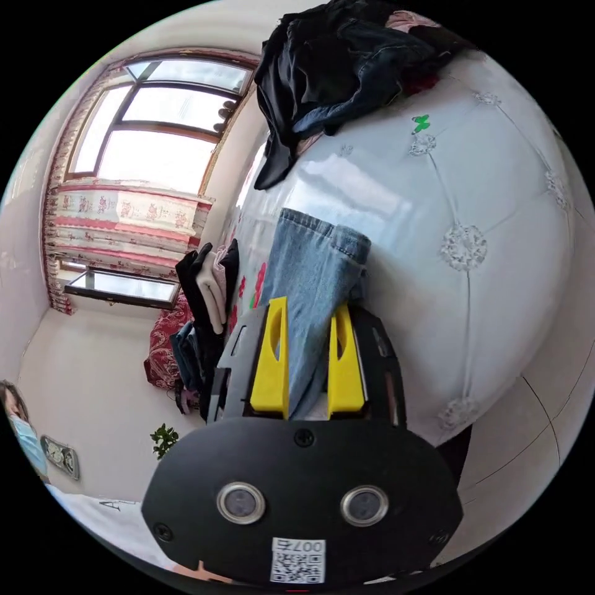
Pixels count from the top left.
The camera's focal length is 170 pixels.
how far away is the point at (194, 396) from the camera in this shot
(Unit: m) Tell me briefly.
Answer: Looks like 1.172 m.
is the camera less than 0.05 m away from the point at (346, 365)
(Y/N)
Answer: N
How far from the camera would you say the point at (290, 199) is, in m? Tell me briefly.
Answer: Maybe 0.352 m.
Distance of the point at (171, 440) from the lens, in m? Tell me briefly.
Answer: 0.696 m, roughly.
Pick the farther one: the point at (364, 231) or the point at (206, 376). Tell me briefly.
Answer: I think the point at (206, 376).
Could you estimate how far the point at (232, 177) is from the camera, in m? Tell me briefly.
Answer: Around 1.392 m.
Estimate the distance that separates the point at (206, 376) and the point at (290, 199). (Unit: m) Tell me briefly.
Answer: Approximately 0.872 m.
